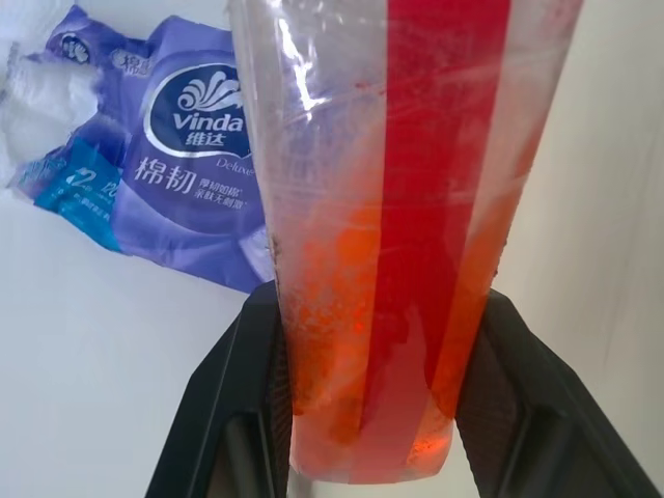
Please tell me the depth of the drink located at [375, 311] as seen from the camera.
6.3 cm

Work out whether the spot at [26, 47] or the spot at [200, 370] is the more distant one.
The spot at [26, 47]

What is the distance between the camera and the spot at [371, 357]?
6.8 cm

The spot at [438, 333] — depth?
6.7 cm

